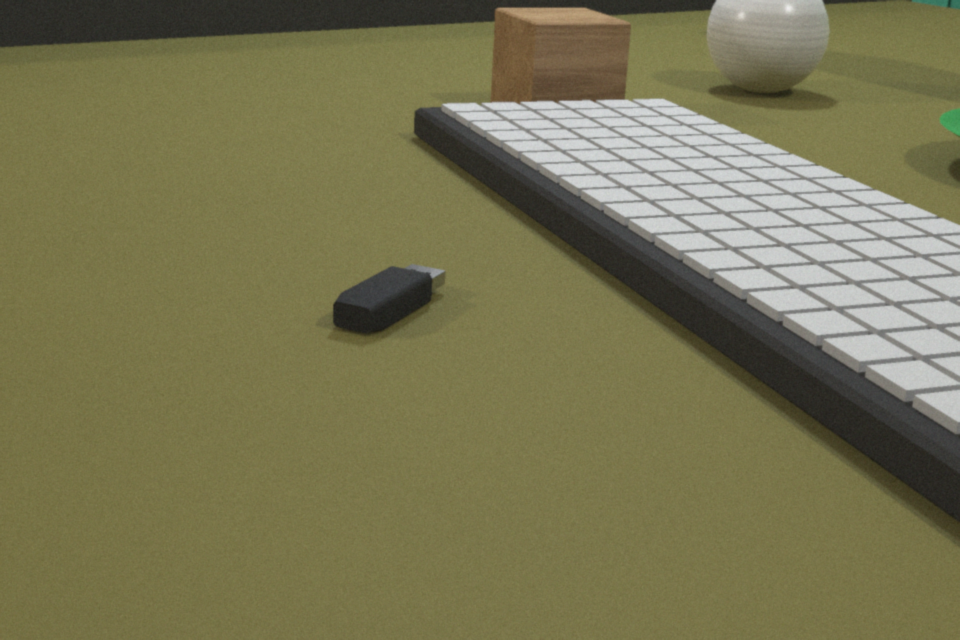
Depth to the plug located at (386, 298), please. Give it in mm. Depth: 401 millimetres.
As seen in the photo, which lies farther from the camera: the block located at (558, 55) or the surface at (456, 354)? I think the block located at (558, 55).
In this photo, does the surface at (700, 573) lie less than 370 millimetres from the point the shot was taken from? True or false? True.
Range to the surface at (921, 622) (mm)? 269 millimetres or so.
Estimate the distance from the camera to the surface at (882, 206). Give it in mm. Approximately 498 millimetres.
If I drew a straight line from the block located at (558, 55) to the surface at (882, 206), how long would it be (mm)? approx 215 millimetres
